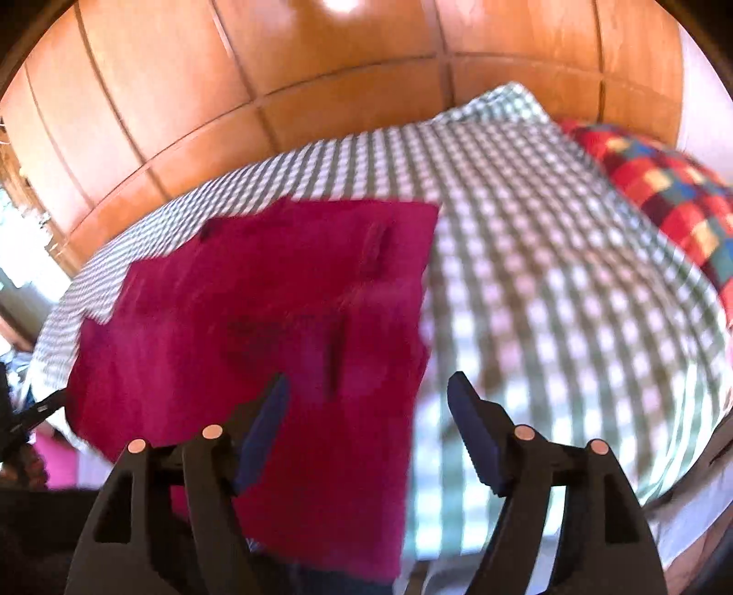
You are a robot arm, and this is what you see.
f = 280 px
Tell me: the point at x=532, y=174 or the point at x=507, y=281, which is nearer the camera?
point at x=507, y=281
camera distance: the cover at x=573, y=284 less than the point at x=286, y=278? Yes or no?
Yes.
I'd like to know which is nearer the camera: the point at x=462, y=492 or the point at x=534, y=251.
point at x=462, y=492
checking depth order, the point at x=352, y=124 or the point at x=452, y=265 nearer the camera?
point at x=452, y=265
